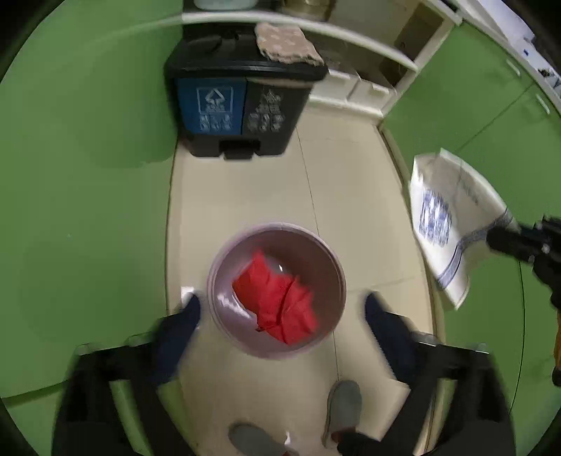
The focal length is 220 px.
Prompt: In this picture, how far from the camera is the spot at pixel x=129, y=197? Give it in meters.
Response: 0.298

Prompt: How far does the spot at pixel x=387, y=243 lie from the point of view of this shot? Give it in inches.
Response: 28.8

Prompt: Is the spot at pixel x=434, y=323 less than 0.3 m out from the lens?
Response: nope

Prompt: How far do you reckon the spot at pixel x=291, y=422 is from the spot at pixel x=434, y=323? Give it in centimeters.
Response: 65.7

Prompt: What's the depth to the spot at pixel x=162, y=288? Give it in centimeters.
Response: 46.6

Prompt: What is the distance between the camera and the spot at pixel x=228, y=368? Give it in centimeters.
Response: 50.1

